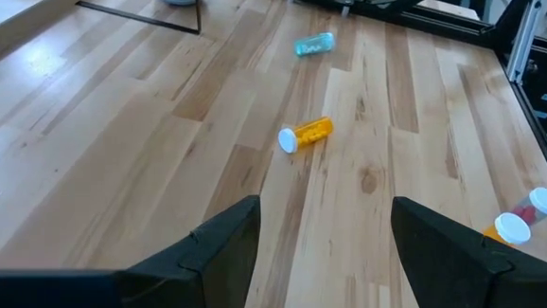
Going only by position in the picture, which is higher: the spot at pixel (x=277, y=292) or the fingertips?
the fingertips
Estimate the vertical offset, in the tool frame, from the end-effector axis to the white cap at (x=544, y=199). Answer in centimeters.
down 7.8
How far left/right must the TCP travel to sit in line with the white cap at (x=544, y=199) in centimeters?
right 21.5
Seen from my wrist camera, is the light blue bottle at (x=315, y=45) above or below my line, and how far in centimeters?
up 5.8
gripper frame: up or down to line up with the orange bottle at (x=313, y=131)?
down
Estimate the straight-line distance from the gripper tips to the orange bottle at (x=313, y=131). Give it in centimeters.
24.9
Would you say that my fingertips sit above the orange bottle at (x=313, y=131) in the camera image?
no
